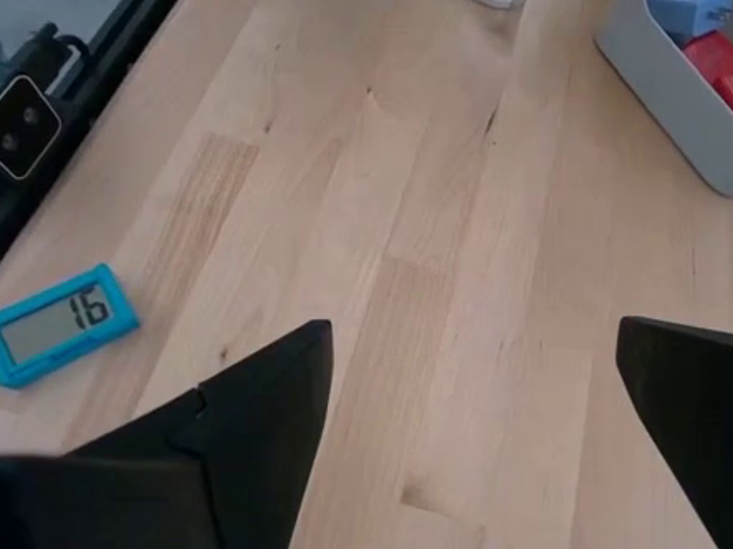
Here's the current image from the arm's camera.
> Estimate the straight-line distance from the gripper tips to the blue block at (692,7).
422 mm
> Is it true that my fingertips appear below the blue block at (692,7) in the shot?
yes
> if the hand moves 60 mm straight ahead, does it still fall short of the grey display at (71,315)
yes
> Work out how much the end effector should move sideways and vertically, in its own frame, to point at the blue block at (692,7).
193 mm to the right, 90 mm up
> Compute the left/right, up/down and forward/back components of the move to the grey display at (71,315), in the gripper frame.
189 mm to the left, 66 mm down, 142 mm forward
